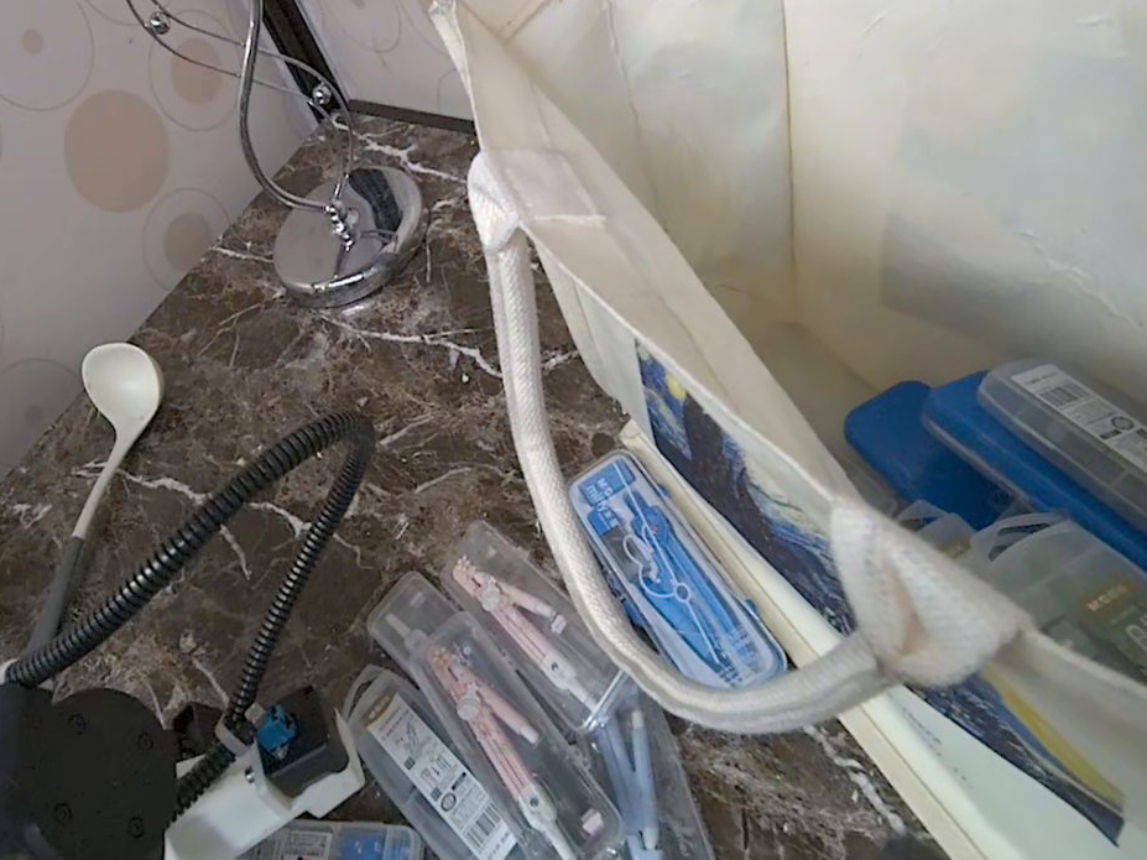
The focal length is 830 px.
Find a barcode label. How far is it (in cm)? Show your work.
Position in the image: (429, 766)
Edges: (379, 707), (508, 855)
Size in pixels = √((508 − 379)² + (855 − 707)²) = 196 px
True size ≈ 10.3 cm
Depth = focal length × true size ÷ size in pixels = 830 × 10.3 ÷ 196 = 43.6 cm
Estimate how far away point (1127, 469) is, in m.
0.321
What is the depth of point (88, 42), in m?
0.741
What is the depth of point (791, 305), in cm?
48.8
